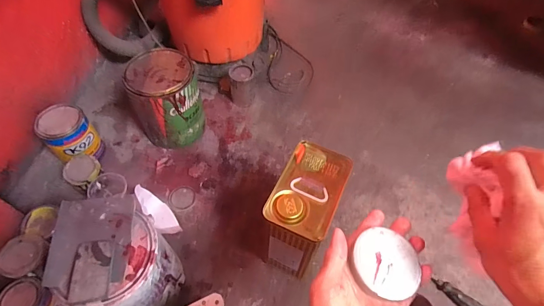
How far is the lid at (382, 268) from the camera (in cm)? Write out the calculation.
Endpoints: (386, 227), (386, 300)
Actual size ~ 7.7 cm
Apparent size = 300 - 227 = 73 px
Focal length ~ 320 px
Distance = focal length * actual size / apparent size = 320 * 7.7 / 73 = 33.8 cm
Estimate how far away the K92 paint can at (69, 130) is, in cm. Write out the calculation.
Endpoints: (34, 133), (98, 133)
Actual size ~ 15.5 cm
Apparent size = 98 - 34 = 64 px
Distance = focal length * actual size / apparent size = 320 * 15.5 / 64 = 77.5 cm
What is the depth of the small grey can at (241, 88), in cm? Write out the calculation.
Endpoints: (240, 64), (245, 107)
Actual size ~ 12.5 cm
Apparent size = sqrt((245 - 240)**2 + (107 - 64)**2) = 43 px
Distance = focal length * actual size / apparent size = 320 * 12.5 / 43 = 93.0 cm
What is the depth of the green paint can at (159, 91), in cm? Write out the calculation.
Endpoints: (165, 47), (165, 148)
Actual size ~ 25.5 cm
Apparent size = 148 - 47 = 101 px
Distance = focal length * actual size / apparent size = 320 * 25.5 / 101 = 80.8 cm
